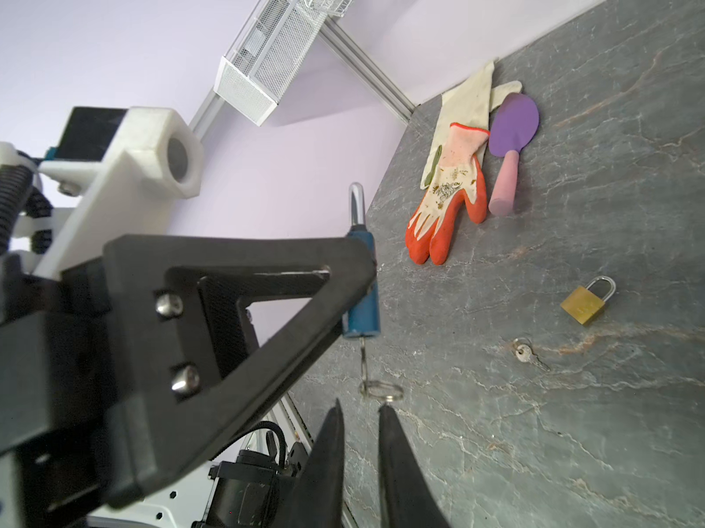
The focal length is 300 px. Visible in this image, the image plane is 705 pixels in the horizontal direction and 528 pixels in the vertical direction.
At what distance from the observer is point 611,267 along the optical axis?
25.1 centimetres

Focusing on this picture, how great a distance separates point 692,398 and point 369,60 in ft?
2.598

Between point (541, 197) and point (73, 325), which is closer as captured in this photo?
point (73, 325)

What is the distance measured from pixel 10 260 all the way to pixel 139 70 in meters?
0.649

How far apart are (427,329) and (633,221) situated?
234mm

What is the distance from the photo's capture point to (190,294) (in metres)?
0.098

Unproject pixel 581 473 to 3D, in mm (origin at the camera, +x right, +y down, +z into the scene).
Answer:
(166, 142, 215)

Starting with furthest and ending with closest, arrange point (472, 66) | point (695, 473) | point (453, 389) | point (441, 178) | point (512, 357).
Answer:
point (472, 66)
point (441, 178)
point (453, 389)
point (512, 357)
point (695, 473)

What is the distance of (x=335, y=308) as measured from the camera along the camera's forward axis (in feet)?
0.316

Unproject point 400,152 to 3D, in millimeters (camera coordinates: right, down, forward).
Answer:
(116, -250, 698)

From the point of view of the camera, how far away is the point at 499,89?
47.4cm

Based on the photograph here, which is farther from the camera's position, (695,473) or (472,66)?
(472,66)

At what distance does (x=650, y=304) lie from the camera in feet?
0.724

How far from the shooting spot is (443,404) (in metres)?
0.328

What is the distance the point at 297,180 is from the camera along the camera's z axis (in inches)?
27.01

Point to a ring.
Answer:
(380, 390)

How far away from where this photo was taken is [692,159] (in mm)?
236

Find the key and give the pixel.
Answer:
[363,354]
